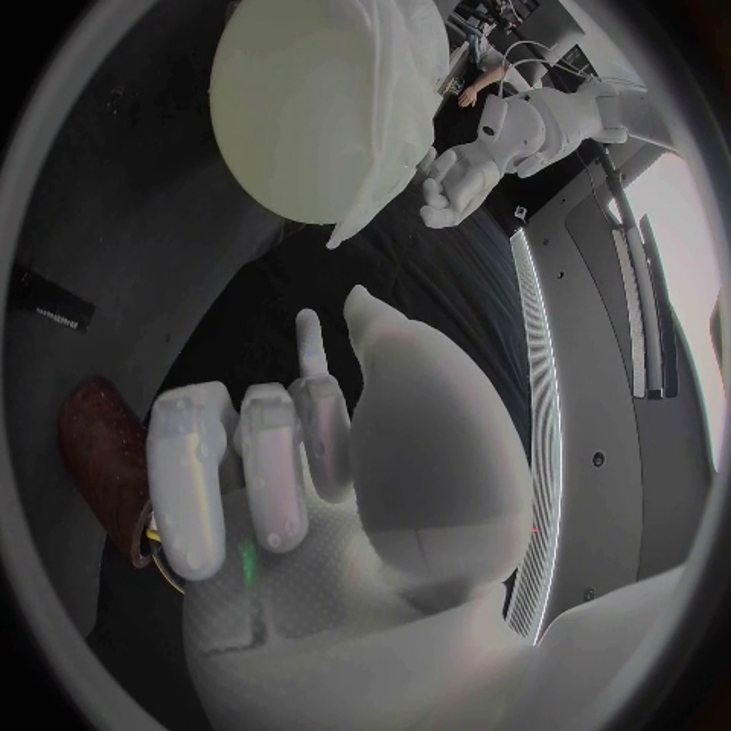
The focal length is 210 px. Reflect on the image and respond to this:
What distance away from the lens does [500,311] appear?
1.222 m

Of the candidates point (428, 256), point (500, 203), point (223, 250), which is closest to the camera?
point (223, 250)

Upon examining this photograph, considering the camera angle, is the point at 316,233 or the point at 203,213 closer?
the point at 203,213

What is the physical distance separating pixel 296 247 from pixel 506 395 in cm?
123.8

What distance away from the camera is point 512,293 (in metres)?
1.441

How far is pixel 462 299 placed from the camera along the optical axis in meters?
1.014

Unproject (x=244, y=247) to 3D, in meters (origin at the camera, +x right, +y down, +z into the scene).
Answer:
(-0.163, -0.133, 0.245)

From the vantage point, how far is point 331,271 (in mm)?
681

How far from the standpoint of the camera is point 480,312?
1.073m

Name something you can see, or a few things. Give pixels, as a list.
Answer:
- thin black strip (49, 309)
- pale dome (328, 107)

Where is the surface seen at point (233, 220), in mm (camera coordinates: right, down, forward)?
(-152, -140, 196)

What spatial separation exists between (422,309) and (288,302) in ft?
1.812

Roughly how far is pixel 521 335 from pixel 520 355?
20.5 centimetres

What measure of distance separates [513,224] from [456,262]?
1.712m

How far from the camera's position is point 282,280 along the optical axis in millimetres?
586

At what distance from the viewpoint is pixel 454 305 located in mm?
964

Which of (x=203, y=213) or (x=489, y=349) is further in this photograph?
(x=489, y=349)

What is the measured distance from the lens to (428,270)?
935 millimetres
